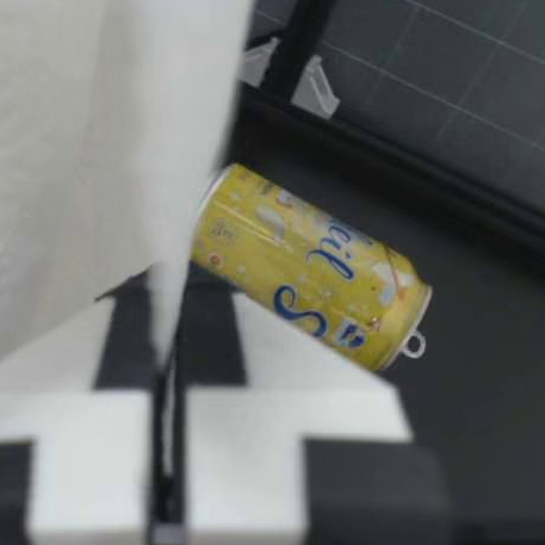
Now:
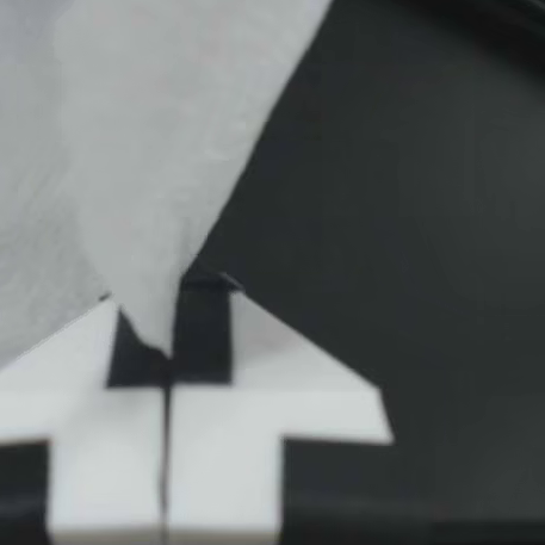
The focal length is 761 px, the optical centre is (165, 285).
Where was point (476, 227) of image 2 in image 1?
out of view
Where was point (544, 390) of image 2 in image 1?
out of view
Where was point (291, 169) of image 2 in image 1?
out of view
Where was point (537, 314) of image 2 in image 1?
out of view
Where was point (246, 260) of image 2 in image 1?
out of view
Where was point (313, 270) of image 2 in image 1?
out of view
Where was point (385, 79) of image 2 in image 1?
out of view
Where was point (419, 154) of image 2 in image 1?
out of view
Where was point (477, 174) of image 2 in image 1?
out of view
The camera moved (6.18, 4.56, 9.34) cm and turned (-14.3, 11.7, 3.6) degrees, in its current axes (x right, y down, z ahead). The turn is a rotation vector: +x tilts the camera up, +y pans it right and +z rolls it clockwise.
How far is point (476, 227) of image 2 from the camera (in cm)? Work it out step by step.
Match in image 1: out of view, so can't triangulate
Depth by eye ≈ 34.7 cm
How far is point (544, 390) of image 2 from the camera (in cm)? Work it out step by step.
Match in image 1: out of view, so can't triangulate
Depth by eye ≈ 31.3 cm
